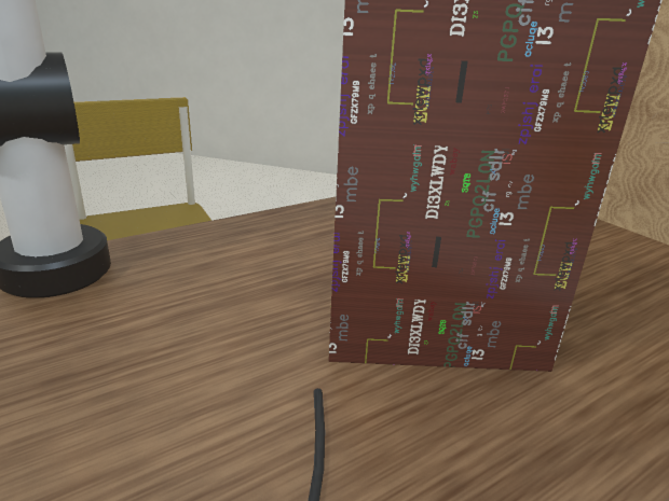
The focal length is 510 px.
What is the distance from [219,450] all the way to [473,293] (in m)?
0.210

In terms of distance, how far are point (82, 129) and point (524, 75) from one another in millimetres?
1658

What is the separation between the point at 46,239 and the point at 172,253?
13.0cm

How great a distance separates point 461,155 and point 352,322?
0.150 m

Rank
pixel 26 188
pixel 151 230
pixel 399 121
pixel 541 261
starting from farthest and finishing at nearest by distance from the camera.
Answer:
1. pixel 151 230
2. pixel 26 188
3. pixel 541 261
4. pixel 399 121

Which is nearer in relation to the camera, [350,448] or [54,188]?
[350,448]

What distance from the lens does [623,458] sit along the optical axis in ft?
1.097

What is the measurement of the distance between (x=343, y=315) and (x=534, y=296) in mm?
144

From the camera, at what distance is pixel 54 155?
0.455 meters

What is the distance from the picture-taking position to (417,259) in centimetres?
36.7

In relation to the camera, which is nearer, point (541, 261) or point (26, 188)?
point (541, 261)

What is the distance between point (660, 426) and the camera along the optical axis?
0.362 m

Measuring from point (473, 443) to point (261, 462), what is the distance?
0.463 ft

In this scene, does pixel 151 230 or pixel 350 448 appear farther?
pixel 151 230

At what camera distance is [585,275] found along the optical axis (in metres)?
0.563

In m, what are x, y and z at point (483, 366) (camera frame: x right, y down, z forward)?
(0.121, 0.094, 0.409)

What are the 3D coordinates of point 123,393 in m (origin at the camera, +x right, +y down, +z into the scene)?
(-0.154, 0.105, 0.369)

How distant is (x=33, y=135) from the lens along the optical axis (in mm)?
433

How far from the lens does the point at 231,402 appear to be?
365 mm

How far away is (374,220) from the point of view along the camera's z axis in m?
0.354

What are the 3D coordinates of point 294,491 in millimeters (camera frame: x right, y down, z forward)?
(-24, 144, 301)

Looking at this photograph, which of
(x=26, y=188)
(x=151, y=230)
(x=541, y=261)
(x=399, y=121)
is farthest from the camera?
(x=151, y=230)

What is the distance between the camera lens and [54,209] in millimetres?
468
